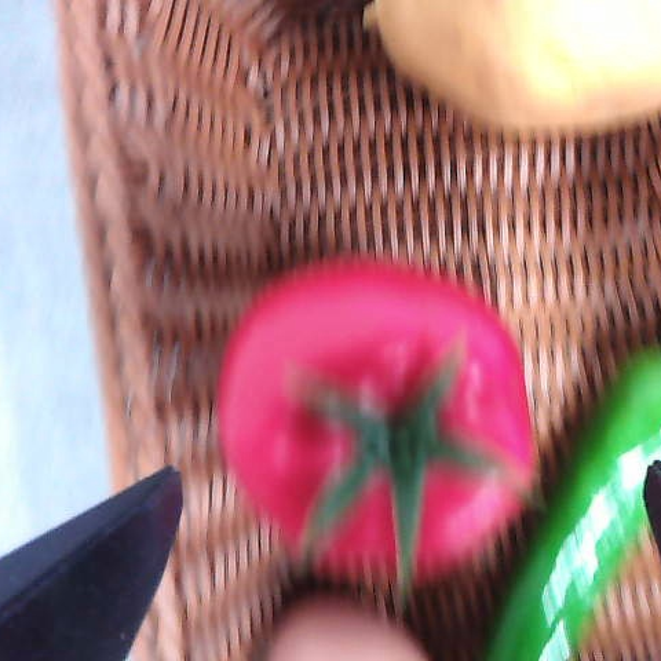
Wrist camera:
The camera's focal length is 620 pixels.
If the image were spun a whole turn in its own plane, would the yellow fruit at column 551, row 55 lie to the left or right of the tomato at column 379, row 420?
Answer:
right
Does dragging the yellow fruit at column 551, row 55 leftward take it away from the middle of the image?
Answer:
no
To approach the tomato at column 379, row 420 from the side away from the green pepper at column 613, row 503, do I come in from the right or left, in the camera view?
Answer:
left
